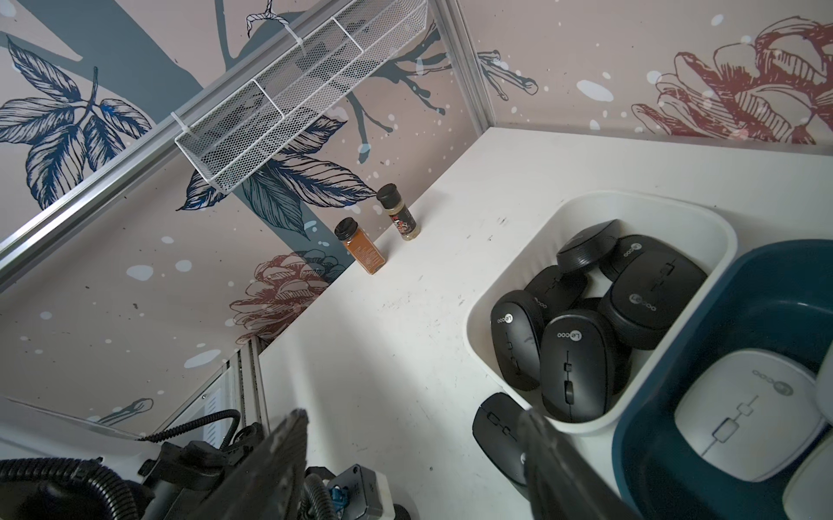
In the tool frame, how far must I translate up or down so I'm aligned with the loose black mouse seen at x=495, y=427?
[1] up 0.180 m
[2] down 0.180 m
2
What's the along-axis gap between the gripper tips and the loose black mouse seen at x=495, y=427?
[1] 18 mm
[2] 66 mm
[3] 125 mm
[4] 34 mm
3
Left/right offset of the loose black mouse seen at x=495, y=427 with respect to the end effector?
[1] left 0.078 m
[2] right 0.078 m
2
